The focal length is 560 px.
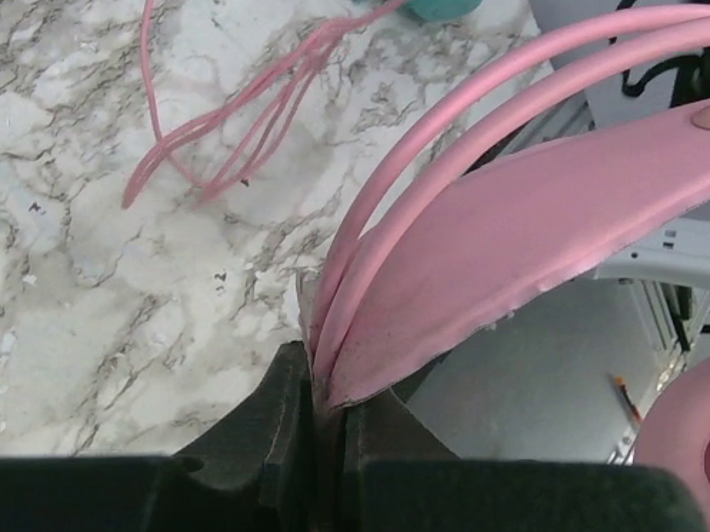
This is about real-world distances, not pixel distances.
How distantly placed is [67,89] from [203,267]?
0.152m

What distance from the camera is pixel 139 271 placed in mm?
405

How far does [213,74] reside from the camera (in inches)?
17.25

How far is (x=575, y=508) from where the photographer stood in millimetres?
31

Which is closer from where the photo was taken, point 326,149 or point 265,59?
point 265,59

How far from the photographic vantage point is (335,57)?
1.675ft

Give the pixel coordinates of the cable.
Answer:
(226, 123)

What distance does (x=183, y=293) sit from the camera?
42.5 centimetres

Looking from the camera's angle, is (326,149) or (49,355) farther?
(326,149)

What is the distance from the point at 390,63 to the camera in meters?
0.551

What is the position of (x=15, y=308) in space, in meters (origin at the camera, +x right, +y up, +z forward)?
(-0.218, -0.028, 0.356)

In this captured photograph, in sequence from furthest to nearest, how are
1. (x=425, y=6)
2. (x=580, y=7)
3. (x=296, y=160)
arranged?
(x=580, y=7), (x=425, y=6), (x=296, y=160)

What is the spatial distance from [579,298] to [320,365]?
73.5 centimetres

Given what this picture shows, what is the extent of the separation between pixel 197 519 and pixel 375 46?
547 mm

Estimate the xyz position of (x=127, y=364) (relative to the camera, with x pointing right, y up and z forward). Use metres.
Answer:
(-0.163, -0.071, 0.400)

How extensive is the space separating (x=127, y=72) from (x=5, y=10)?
0.253 feet

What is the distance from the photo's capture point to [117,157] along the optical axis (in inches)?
15.54

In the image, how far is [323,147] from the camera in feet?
1.652
